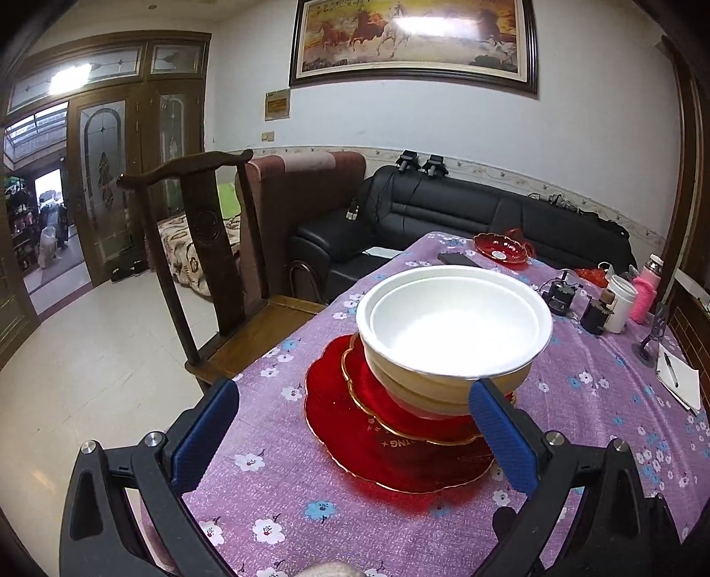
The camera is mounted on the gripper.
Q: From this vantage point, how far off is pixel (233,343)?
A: Pixel (233,343) sits about 72.1 cm away.
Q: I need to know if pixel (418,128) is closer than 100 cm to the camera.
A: No.
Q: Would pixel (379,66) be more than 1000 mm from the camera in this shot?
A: Yes.
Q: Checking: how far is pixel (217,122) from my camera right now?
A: 234.0 cm, roughly.
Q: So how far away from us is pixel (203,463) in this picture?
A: Pixel (203,463) sits about 6.7 cm away.
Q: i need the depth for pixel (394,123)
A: 159.9 cm or so.
